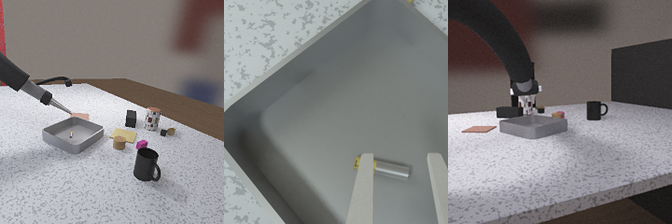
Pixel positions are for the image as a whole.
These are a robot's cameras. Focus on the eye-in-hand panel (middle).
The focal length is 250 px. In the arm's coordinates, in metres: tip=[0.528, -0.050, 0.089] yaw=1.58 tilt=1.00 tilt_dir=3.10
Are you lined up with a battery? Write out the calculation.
Battery: at (387, 169)
Where the gripper would land if it went straight down: (381, 170)
Gap right in the image ≈ 0.004 m
Gap up in the image ≈ 0.001 m
Image right, in the arm's axes = (cos(yaw), sin(yaw)) = (cos(1.58), sin(1.58)) = (-0.009, 1.000)
Image up, in the arm's axes = (-sin(yaw), cos(yaw)) = (-1.000, -0.009)
Move = gap right × image right + gap up × image up = 0.004 × (-0.009, 1.000) + 0.001 × (-1.000, -0.009) = (-0.001, 0.004) m
Goal = tip + move = (0.528, -0.050) + (-0.001, 0.004) = (0.527, -0.046) m
Length of the move = √((-0.001)² + 0.004²) = 0.004 m
Lined up (within 0.02 m)? 0.004 < 0.02, so yes
